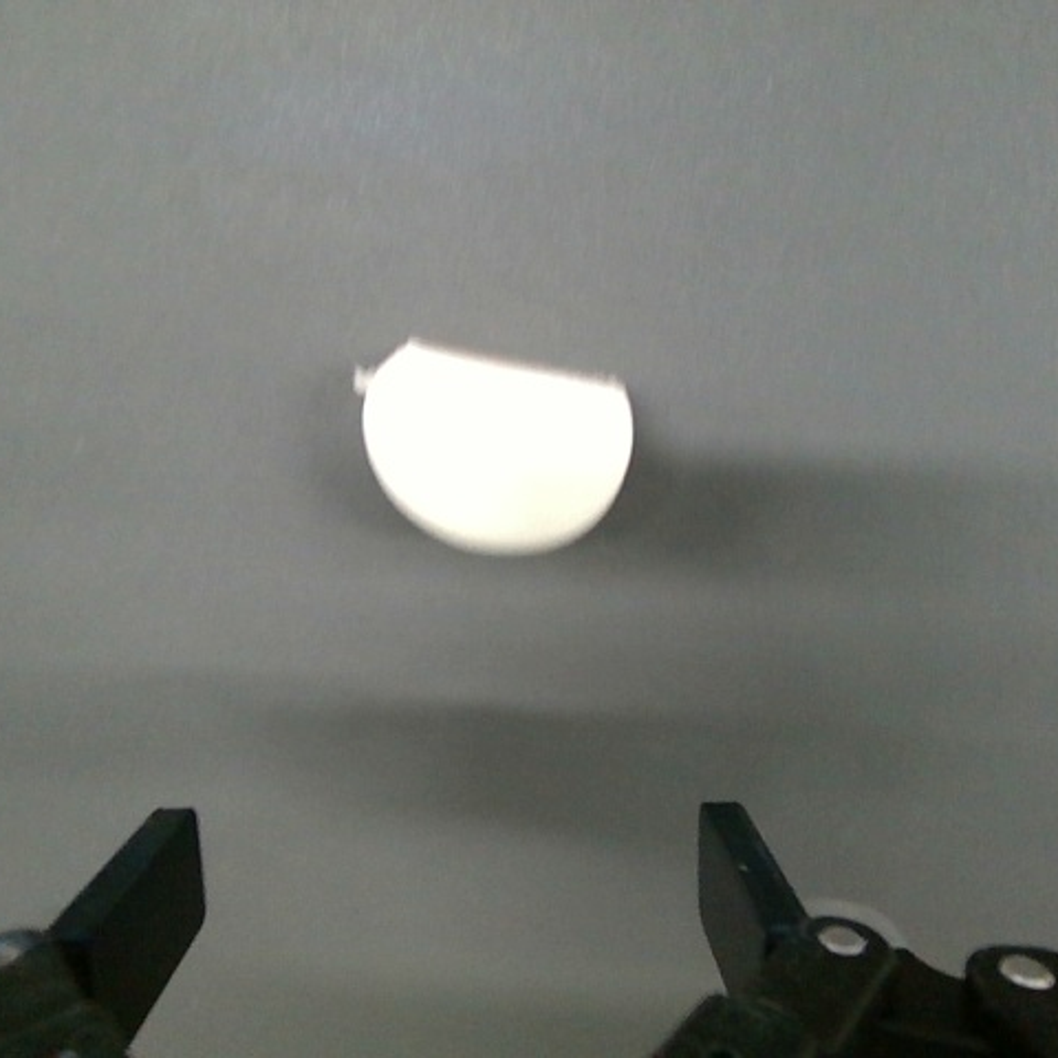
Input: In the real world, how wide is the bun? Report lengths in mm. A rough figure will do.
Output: 63 mm
